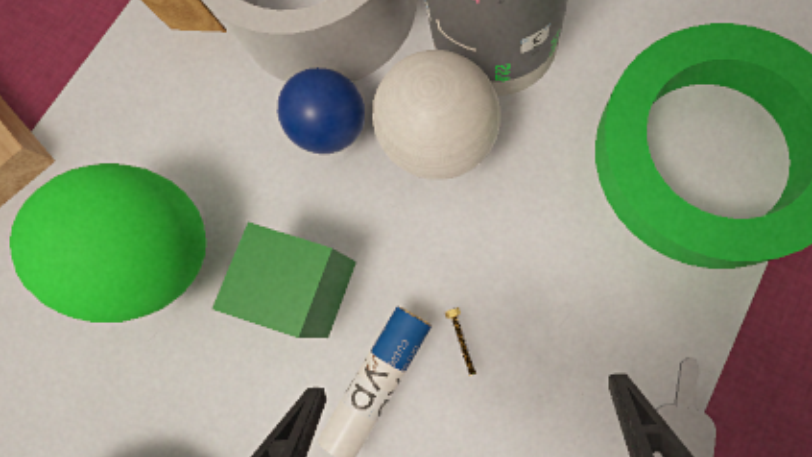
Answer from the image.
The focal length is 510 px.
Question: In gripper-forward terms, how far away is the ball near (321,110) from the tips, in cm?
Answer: 12.3 cm

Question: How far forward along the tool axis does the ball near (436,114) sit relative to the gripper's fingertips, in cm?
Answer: 10.2 cm

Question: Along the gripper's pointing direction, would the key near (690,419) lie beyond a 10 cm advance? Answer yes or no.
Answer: no

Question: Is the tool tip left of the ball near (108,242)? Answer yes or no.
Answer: no

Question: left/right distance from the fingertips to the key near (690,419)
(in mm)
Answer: right: 95 mm

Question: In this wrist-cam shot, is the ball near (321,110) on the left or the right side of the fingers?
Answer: left

